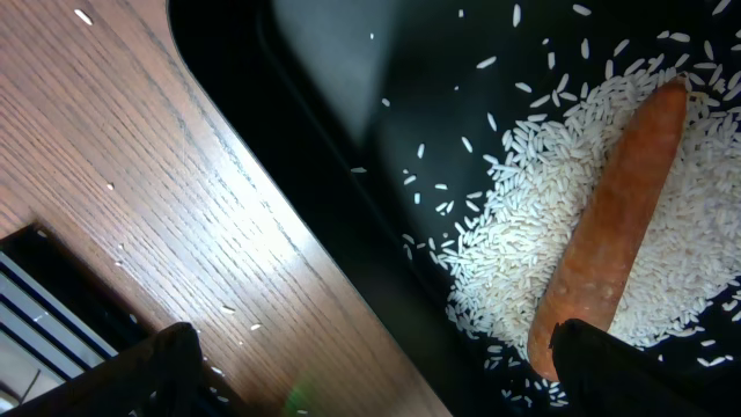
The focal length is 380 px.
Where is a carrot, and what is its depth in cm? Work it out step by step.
Location: (582, 295)
Edges: (545, 376), (683, 84)
Apparent size = sqrt((683 - 545)^2 + (376 - 84)^2) = 323 px
Actual size: about 12.9 cm
Depth = focal length * actual size / apparent size = 380 * 12.9 / 323 = 15.2 cm
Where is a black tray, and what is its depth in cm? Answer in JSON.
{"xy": [294, 71], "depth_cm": 14.7}
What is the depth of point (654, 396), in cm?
6.2
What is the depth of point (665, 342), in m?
0.182
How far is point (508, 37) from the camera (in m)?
0.133
